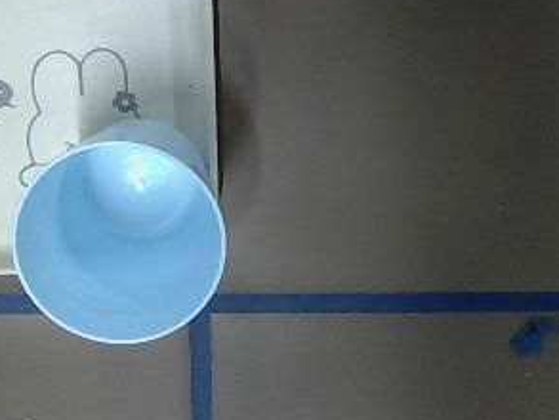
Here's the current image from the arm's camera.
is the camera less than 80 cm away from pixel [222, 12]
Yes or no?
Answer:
Yes.
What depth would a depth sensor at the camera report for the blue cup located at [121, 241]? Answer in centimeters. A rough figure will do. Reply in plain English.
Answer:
The depth of the blue cup located at [121, 241] is 39 cm.
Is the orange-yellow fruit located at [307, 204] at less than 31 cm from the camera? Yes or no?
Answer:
I'd need a view that shows the orange-yellow fruit, and this one doesn't.
